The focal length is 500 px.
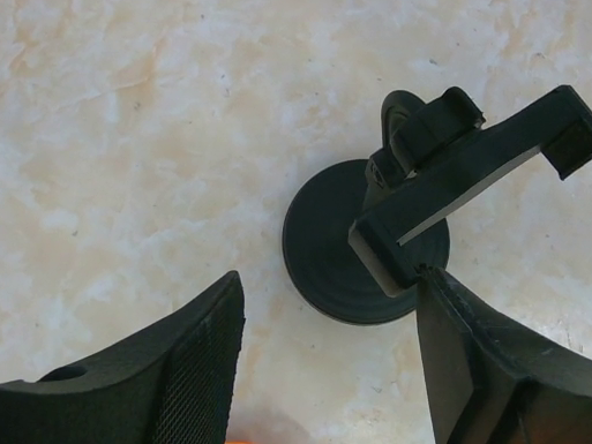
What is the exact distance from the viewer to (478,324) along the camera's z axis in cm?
9.9

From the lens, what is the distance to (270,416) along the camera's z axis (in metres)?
0.318

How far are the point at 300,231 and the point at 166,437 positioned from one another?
258 millimetres

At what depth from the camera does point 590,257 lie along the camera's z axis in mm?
331

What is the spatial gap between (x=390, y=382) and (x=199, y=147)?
20.9cm

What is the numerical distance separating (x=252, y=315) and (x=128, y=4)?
0.259 m

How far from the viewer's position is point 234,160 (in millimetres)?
360

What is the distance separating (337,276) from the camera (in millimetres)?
323

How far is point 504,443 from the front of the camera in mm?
77

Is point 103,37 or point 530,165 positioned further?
point 103,37

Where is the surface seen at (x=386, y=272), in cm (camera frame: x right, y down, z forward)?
(2.4, 1.4, 13.2)

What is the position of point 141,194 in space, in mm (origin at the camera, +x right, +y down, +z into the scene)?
(-107, -19, 357)

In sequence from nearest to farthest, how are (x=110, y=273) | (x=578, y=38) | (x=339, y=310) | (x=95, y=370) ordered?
(x=95, y=370) → (x=339, y=310) → (x=110, y=273) → (x=578, y=38)

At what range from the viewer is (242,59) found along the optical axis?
0.379 m

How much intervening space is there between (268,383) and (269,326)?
3.6cm

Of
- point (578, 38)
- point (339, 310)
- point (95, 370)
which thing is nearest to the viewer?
point (95, 370)

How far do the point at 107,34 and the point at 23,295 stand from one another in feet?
0.660

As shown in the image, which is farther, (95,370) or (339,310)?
(339,310)

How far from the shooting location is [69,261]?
34.8 cm

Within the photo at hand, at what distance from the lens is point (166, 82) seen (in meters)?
0.377

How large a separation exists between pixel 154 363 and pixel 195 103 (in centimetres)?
31.5

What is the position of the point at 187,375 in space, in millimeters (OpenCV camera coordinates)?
(-18, 26, 88)
